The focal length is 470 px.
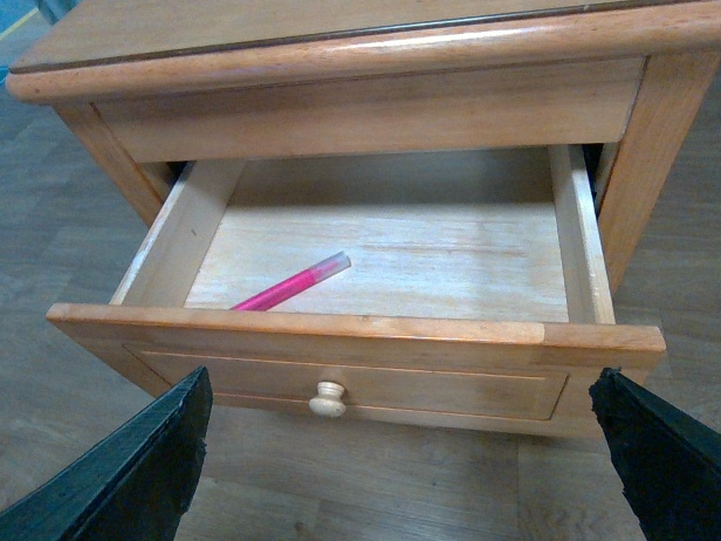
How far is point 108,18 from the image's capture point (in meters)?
0.359

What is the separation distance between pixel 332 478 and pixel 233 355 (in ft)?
1.218

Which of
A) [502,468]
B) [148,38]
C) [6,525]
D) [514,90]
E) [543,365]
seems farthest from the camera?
[502,468]

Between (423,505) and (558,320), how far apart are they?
335 mm

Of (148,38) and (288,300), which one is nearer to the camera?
(148,38)

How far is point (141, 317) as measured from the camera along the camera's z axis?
11.57 inches

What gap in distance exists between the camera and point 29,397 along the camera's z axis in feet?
2.591

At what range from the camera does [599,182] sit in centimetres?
34.5

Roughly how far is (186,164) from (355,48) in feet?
0.755

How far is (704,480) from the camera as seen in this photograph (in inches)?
2.76

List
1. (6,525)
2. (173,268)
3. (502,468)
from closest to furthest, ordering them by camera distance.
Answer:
(6,525)
(173,268)
(502,468)

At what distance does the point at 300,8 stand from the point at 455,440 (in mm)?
523

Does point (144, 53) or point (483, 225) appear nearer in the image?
point (144, 53)

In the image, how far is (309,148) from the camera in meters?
0.350

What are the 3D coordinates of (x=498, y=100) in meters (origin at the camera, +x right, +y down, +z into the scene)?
(0.087, -0.107, 0.294)

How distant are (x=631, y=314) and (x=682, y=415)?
672 millimetres

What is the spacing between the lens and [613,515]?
1.713ft

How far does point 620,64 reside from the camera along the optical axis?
266 millimetres

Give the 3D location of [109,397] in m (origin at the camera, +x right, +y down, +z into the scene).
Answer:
(-0.415, 0.210, 0.759)

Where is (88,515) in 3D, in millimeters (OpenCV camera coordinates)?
(-37, 34, 63)

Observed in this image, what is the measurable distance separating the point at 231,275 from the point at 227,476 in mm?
340

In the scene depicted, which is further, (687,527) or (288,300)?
(288,300)

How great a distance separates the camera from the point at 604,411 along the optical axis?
9.6 cm
